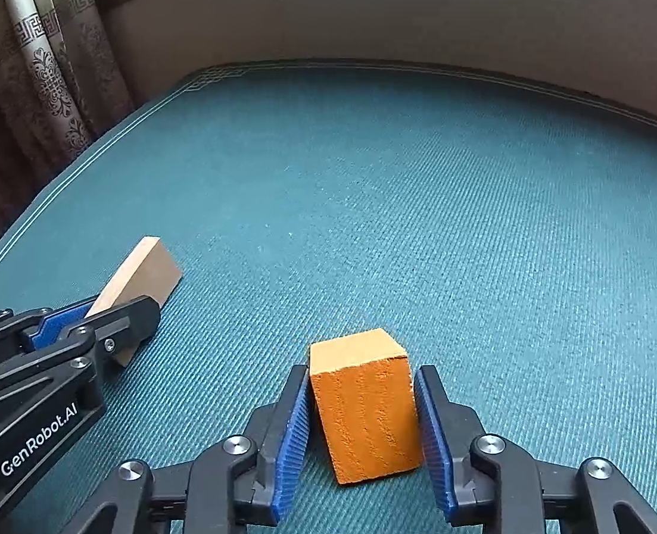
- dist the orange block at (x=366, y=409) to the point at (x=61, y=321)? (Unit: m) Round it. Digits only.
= 0.13
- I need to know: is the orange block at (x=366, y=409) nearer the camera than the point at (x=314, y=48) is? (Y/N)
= Y
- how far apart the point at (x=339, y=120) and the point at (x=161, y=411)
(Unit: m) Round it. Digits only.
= 0.24
